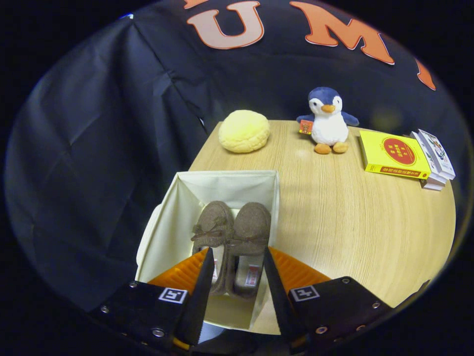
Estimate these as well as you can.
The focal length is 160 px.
### Given the spot at pixel (173, 159) and the yellow bun-shaped cushion located at (245, 131), return the one closer to the camera.
The yellow bun-shaped cushion located at (245, 131)

### Given the wooden table located at (338, 217) and the plush penguin located at (327, 124), return the one closer to the camera.
The wooden table

### Given the cream fabric storage box located at (174, 207) and the spot at pixel (291, 158), return the one closer to the camera.
The cream fabric storage box located at (174, 207)

### Given the spot at pixel (153, 199) and the spot at pixel (368, 139), return the one closer to the camera.
The spot at pixel (368, 139)

### Given the spot at pixel (345, 148) and the spot at pixel (314, 273), return the one closer to the camera.
The spot at pixel (314, 273)

### Could you estimate how far the spot at pixel (257, 69) is from the camera in centimeters?
Approximately 51.5 cm

